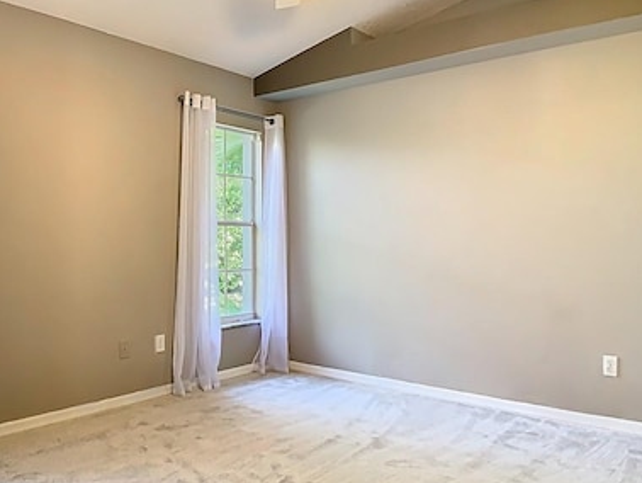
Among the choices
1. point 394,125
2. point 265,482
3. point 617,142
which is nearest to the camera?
point 265,482

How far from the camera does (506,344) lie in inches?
168

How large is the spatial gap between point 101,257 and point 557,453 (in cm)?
299

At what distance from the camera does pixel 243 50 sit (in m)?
4.63

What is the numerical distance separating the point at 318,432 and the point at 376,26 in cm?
295

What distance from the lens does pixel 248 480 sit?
9.40 feet

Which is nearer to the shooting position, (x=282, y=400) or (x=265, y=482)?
(x=265, y=482)

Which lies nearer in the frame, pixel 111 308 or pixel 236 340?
pixel 111 308

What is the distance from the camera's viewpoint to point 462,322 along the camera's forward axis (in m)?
4.44

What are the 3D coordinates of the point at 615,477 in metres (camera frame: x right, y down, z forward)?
(1.42, 1.15, 3.10)

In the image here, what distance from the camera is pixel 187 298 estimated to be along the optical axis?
447 cm

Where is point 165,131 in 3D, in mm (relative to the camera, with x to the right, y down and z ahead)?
(-1149, -806, 4406)

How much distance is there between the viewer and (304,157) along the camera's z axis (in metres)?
5.25

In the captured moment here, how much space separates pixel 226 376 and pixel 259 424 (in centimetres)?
124

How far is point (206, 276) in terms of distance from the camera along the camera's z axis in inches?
180

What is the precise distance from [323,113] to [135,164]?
1.71 metres

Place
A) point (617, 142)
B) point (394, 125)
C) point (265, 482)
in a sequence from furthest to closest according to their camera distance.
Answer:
point (394, 125) > point (617, 142) > point (265, 482)

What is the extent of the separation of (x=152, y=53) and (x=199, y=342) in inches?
84.8

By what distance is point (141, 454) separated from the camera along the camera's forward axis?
314 centimetres

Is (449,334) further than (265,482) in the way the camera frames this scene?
Yes

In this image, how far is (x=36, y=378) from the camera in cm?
359

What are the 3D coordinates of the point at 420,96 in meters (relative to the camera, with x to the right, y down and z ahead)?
(0.73, -1.08, 4.63)

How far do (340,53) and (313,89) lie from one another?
42 centimetres
